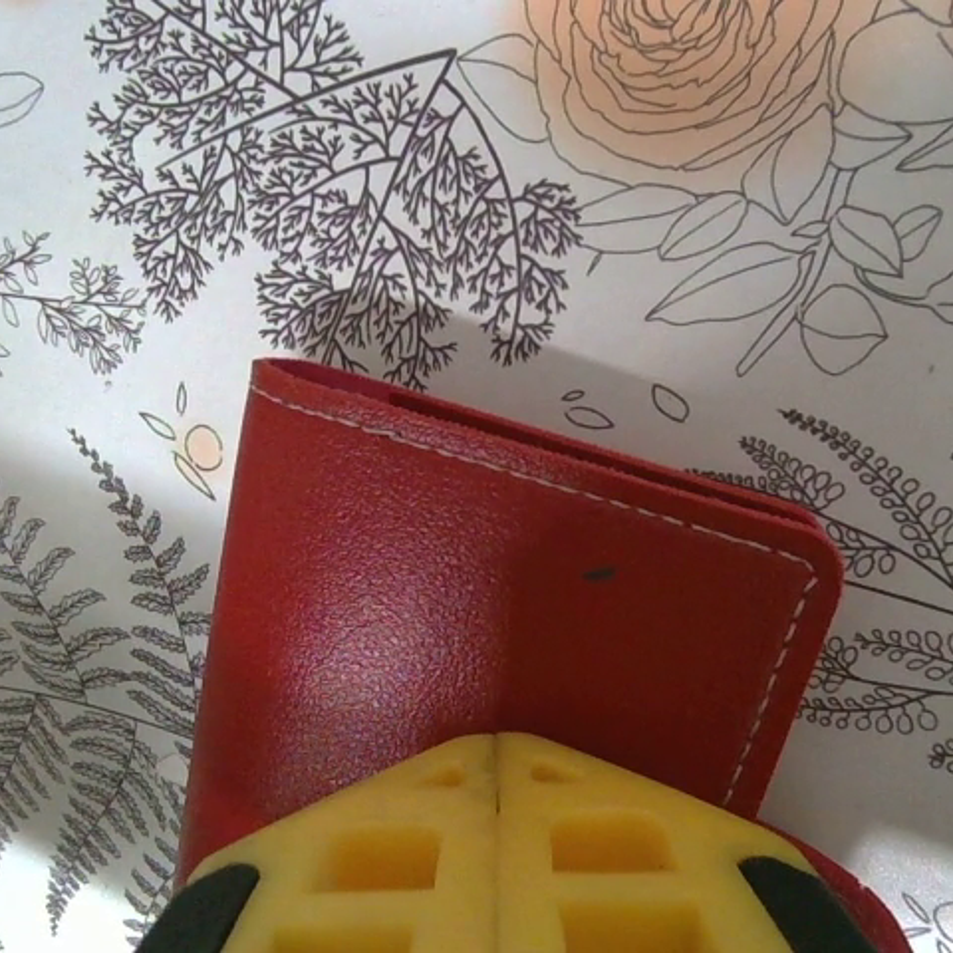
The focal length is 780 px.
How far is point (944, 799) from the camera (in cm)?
9.0
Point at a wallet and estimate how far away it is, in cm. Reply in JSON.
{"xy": [447, 570], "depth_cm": 9.0}
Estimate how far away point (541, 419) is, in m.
0.101
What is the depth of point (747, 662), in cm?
8.3
